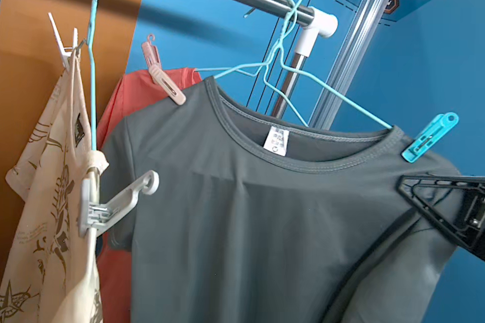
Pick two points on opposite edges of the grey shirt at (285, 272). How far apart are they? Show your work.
Real span ≈ 33.0 cm
Edges: (132, 256), (432, 289)
Apparent span = √((432 − 132)² + (289 − 256)²) = 302 px
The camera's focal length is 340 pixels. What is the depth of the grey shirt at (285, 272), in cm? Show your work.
Depth = focal length × real span ÷ apparent span = 340 × 33.0 ÷ 302 = 37.2 cm
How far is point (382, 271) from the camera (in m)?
0.35
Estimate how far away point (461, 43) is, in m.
0.69
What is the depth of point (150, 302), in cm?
44.2
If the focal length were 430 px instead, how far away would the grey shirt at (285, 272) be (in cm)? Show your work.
Depth = focal length × real span ÷ apparent span = 430 × 33.0 ÷ 302 = 47.0 cm
